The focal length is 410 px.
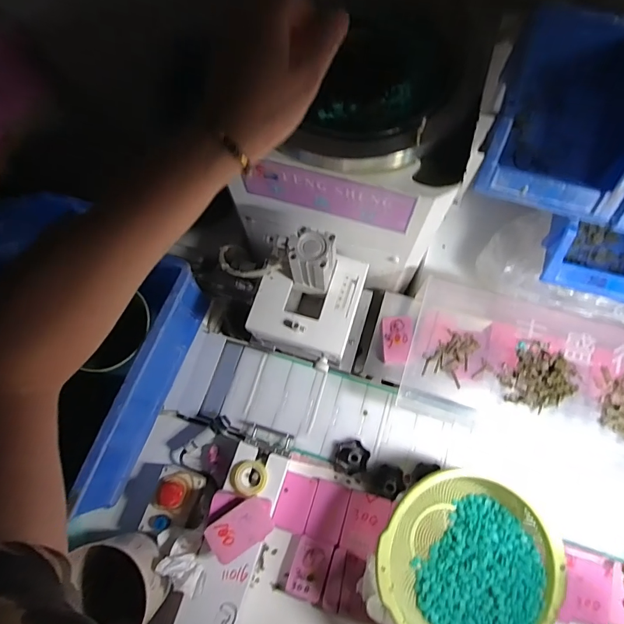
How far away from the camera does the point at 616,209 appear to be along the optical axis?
363mm

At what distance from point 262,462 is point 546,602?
1.156ft

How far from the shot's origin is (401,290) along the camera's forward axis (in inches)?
26.56

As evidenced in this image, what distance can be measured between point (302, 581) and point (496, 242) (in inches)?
20.86

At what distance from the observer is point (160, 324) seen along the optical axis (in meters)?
0.509

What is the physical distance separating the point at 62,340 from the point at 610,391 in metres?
0.561

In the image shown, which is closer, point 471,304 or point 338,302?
point 338,302

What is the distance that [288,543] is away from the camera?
0.550 metres

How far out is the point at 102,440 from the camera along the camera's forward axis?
47.1cm

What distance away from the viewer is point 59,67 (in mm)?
806

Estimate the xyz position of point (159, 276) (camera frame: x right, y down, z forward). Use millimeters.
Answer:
(-191, -45, 518)

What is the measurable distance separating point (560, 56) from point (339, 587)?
2.109 feet

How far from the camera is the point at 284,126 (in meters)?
0.288

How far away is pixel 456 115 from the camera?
43.0 centimetres

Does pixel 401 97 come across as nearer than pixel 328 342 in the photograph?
Yes

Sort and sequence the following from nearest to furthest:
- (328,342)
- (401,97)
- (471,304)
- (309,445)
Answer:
(401,97) → (328,342) → (309,445) → (471,304)

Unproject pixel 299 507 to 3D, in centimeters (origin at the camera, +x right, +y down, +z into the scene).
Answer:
(-1.7, 25.8, 54.7)

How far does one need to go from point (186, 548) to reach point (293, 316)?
31.3cm

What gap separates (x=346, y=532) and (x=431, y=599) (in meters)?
0.120

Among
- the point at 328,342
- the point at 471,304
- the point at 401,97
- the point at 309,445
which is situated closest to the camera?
the point at 401,97

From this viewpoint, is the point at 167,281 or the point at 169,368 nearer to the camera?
the point at 167,281

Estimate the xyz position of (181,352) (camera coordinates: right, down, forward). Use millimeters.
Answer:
(-193, 60, 610)

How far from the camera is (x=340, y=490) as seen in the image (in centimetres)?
55.1
